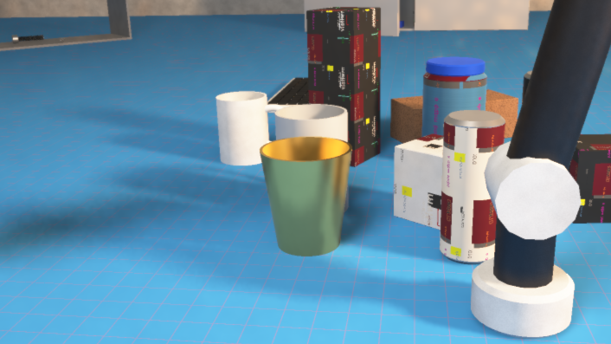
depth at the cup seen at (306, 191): 59.0cm
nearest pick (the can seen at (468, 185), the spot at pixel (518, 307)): The spot at pixel (518, 307)
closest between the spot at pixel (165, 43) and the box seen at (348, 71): The box seen at (348, 71)
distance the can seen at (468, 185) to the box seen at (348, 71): 32.7cm
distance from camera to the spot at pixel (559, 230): 44.8cm
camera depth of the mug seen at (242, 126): 88.8cm
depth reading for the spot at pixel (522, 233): 45.2cm
